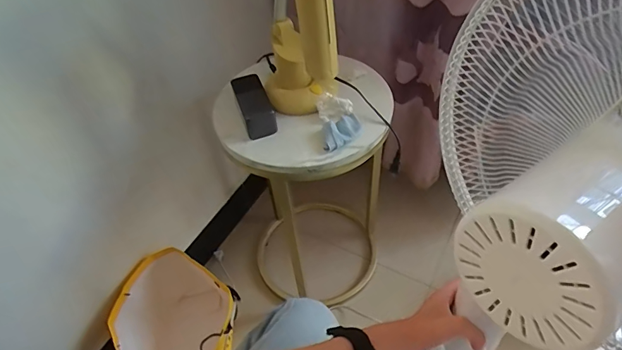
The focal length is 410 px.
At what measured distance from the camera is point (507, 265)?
0.259 metres

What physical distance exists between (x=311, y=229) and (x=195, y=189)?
0.421 metres

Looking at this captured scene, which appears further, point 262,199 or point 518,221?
point 262,199

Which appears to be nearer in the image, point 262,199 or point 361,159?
point 361,159

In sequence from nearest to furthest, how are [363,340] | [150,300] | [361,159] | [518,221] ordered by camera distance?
1. [518,221]
2. [363,340]
3. [361,159]
4. [150,300]

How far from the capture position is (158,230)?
3.046 feet

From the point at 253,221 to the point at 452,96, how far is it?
804 millimetres

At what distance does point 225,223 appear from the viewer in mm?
1155

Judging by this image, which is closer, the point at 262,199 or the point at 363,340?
the point at 363,340

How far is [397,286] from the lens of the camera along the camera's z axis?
1086 mm

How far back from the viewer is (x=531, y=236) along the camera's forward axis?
0.234 metres

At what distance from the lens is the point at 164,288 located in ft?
3.518

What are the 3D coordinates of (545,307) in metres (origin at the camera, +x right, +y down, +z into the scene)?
(0.140, 0.079, 0.244)

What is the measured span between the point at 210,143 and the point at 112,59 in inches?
9.02

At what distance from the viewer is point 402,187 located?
120.3cm

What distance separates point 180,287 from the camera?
1084 mm

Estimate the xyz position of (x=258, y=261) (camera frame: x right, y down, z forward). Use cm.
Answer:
(-14.4, 23.8, 112.4)

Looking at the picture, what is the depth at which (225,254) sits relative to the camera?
115.1 centimetres

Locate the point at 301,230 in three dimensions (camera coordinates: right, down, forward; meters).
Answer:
(-0.029, 0.160, 1.179)

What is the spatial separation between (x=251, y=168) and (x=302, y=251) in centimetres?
51.8

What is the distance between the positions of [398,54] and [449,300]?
27.17 inches

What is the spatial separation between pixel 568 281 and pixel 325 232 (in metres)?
0.988

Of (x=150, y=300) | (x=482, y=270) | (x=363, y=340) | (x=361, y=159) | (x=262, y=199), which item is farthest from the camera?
(x=262, y=199)
